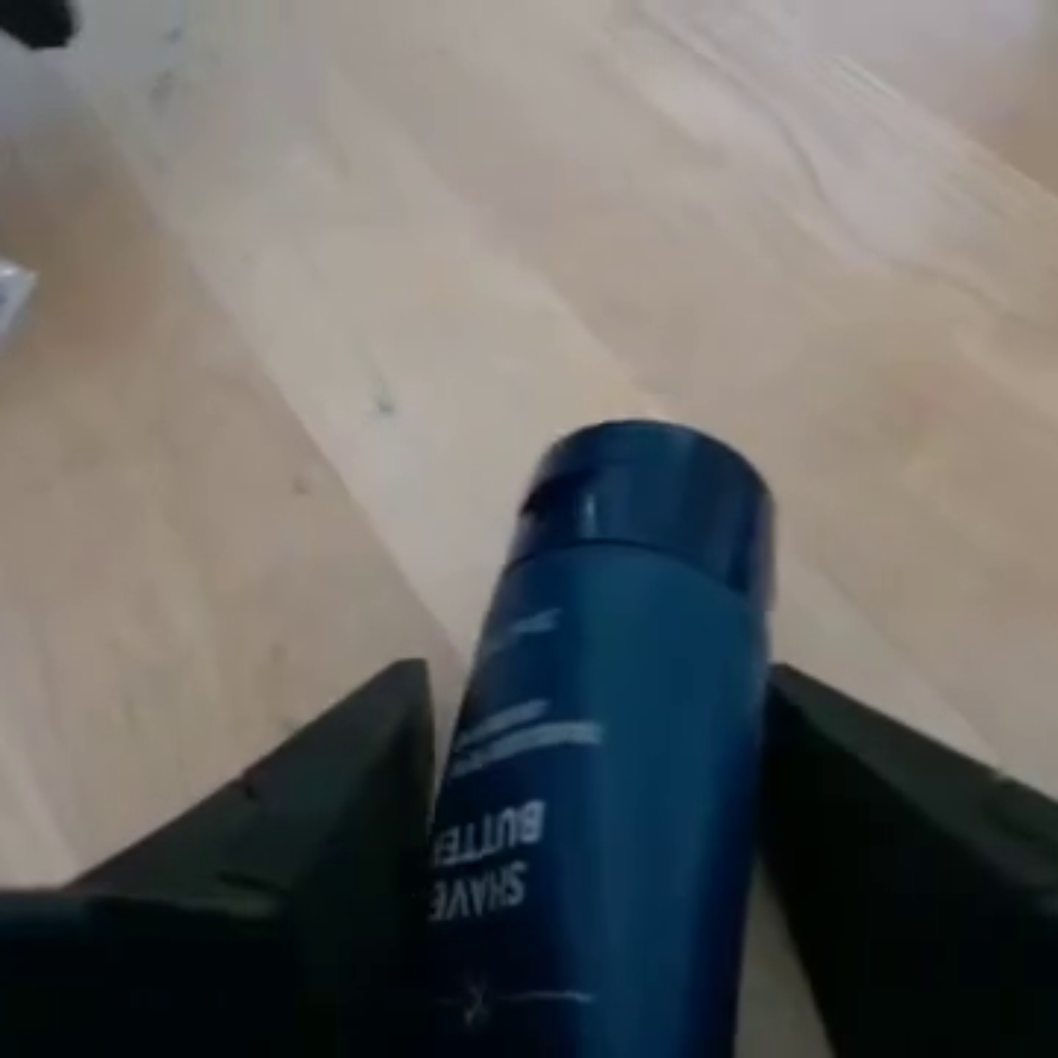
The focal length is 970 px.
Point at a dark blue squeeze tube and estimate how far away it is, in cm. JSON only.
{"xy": [595, 803], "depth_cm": 7.7}
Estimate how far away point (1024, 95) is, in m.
0.176
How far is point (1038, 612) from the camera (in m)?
0.115
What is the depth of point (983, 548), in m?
0.120
